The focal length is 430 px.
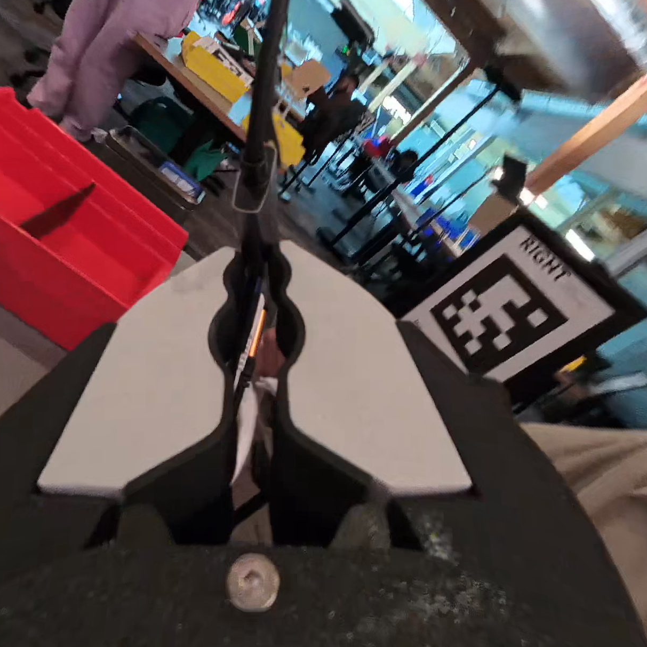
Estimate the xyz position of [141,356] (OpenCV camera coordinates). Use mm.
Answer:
(-37, 6, 82)

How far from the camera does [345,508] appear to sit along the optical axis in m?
0.072

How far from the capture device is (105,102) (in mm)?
1679

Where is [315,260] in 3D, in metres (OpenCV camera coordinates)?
(-0.003, -0.018, 0.115)

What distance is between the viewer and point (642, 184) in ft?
16.186

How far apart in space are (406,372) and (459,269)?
726 millimetres

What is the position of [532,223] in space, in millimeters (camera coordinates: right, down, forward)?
(313, -162, 710)

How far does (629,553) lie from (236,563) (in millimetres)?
439

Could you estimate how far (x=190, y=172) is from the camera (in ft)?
8.052

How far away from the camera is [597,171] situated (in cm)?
532.7

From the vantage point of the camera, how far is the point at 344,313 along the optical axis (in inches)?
3.90

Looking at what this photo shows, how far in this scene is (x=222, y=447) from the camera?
72 millimetres

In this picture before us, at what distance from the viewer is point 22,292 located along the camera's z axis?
0.376 metres

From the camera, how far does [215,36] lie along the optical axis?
1.806 meters
